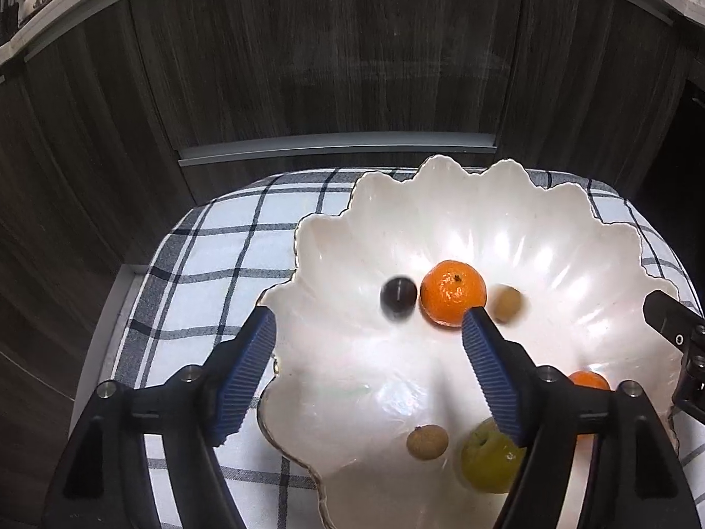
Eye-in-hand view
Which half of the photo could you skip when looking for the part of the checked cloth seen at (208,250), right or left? Right.
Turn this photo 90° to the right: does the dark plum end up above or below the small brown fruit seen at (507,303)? Above.
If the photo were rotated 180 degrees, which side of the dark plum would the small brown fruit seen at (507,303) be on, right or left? Left.
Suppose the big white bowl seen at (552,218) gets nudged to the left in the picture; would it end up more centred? Yes.
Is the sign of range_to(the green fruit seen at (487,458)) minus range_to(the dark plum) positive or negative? Negative.
